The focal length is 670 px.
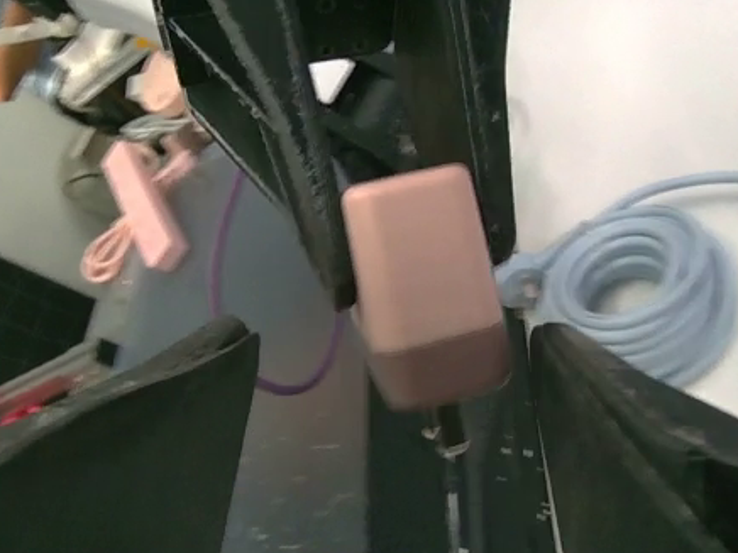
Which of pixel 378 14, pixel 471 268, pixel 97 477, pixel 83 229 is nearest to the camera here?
pixel 97 477

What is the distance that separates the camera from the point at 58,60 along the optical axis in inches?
57.79

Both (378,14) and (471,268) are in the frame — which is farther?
(378,14)

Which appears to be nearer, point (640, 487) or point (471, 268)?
point (640, 487)

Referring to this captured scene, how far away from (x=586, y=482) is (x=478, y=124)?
2.78 inches

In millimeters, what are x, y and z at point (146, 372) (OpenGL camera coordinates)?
(-34, -15, -105)

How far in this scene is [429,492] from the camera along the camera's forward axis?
1.405 ft

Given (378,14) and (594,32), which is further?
(594,32)

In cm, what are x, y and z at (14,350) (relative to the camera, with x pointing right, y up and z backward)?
(-110.7, -23.1, -213.6)

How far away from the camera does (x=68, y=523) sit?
2.83 inches

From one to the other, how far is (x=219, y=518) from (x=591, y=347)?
0.073 meters

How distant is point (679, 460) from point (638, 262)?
1.109 ft

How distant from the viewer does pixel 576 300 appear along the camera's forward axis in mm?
382

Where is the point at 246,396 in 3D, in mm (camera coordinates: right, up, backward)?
(-26, -25, -143)

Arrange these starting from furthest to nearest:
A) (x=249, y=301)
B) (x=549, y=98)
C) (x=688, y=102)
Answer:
(x=249, y=301) > (x=549, y=98) > (x=688, y=102)

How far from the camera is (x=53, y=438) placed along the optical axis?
79 mm

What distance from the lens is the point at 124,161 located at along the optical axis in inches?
35.14

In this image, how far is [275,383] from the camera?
57.8cm

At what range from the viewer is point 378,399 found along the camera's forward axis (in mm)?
493

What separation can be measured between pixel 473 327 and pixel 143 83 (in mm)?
967

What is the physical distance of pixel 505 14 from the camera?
0.433 feet

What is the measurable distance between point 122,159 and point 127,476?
0.886 metres

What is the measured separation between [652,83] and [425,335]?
418 millimetres
